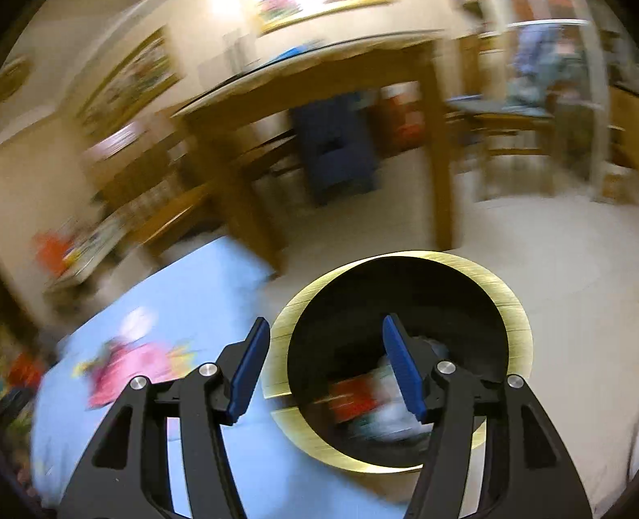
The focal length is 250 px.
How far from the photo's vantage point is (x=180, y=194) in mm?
1099

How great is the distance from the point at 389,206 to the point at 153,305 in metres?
1.14

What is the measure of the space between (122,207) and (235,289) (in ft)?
3.27

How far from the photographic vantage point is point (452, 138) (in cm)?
57.1

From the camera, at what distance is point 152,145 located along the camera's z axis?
3.090ft

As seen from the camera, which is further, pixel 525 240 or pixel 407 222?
pixel 407 222

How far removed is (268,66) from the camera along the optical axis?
506mm

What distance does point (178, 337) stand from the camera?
0.806ft

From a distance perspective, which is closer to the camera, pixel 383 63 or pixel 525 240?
pixel 383 63

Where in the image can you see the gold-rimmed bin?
[520,319]

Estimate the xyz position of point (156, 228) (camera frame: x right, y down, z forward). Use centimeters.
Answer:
(-58.8, -10.9, 75.6)

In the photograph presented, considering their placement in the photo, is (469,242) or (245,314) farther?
(469,242)

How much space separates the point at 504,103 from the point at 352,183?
1.07 m

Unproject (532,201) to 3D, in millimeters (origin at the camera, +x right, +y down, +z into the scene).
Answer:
(1036, -279, 857)

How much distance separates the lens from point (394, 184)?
1.39 m

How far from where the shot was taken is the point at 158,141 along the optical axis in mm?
965

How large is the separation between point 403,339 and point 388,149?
190.1 cm

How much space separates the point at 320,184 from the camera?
1.33 meters
